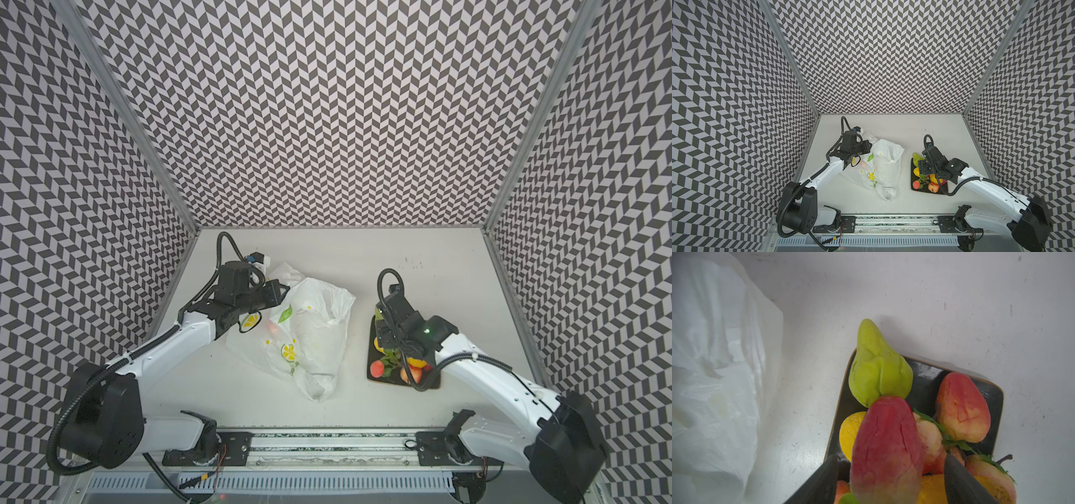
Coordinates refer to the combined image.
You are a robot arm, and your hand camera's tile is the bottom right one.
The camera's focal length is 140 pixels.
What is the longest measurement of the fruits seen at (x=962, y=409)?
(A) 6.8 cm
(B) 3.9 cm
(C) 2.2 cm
(A) 6.8 cm
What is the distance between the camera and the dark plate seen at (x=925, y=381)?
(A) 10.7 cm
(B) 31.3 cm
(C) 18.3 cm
(C) 18.3 cm
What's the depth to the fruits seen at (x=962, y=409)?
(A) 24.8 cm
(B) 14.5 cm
(B) 14.5 cm
